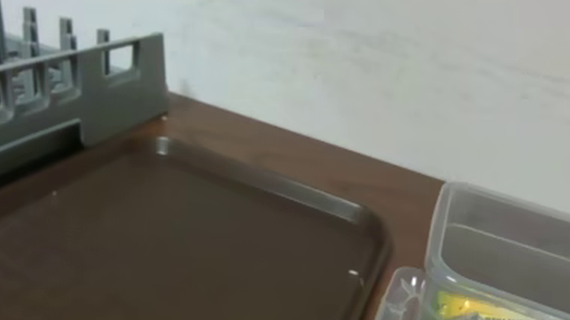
(1) How far away does point 450,211 sit from the point where this was shot? I need it in mm.
Solution: 342
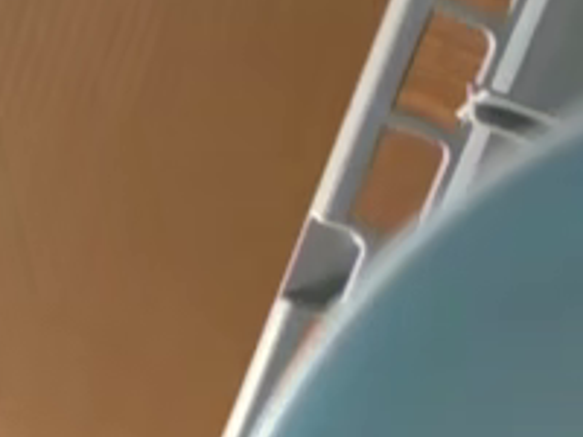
(2) How far away does point 534,97 sit from the point where this was shot? I need it in mm.
Solution: 331
